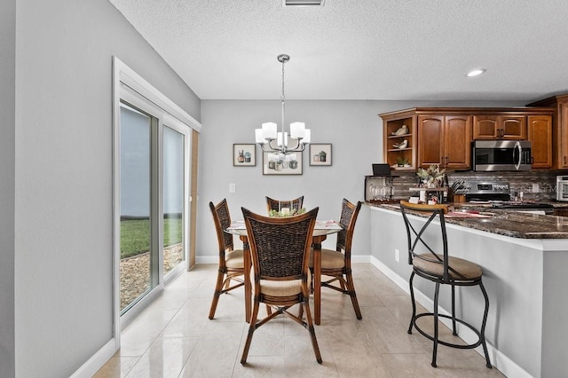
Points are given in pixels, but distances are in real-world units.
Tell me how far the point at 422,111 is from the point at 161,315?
406 centimetres

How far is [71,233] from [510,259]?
8.57 feet

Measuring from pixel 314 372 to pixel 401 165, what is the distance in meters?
3.25

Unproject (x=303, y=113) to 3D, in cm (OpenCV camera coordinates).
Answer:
(29, -116, 429)

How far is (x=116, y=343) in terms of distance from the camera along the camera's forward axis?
6.55ft

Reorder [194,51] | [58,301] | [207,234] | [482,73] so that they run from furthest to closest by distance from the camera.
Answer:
[207,234] → [482,73] → [194,51] → [58,301]

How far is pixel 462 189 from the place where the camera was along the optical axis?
4.33 m

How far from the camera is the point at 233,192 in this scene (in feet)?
13.9

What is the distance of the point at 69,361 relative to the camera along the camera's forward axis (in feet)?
5.15

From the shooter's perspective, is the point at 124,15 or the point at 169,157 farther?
the point at 169,157

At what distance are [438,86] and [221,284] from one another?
11.8ft

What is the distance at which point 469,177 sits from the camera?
4348mm

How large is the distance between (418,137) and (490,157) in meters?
1.10

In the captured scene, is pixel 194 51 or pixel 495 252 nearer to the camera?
pixel 495 252

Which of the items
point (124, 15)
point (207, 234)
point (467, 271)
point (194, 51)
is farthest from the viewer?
point (207, 234)

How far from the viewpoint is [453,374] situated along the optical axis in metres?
1.73

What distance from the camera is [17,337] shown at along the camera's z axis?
1.26 m

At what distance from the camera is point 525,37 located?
2420mm

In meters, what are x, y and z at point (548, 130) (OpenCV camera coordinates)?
(3.82, -0.84, 4.05)

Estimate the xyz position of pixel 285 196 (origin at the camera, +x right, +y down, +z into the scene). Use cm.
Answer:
(2, 11, 427)

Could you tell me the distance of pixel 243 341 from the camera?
2115 mm

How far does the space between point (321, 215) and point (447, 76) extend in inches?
94.7
